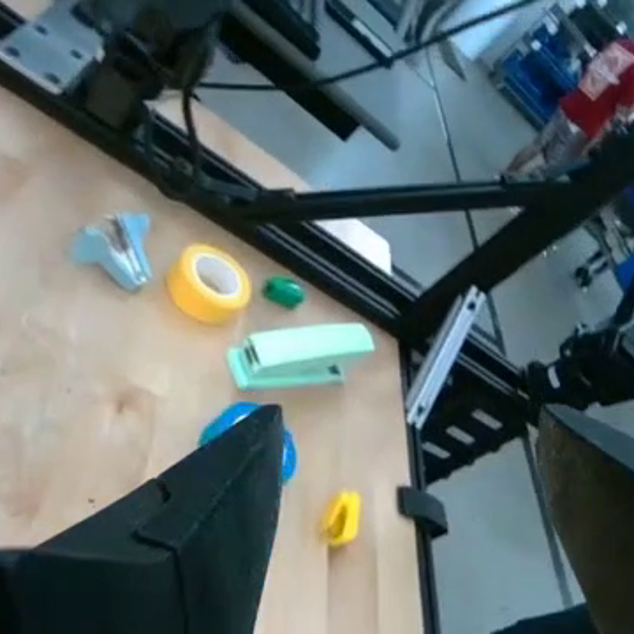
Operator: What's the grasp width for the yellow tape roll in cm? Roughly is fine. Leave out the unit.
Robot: 6
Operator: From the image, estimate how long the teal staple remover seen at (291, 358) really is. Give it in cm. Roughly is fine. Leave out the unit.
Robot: 12
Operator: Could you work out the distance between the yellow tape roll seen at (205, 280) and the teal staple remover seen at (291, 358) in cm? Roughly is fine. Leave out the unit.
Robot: 9
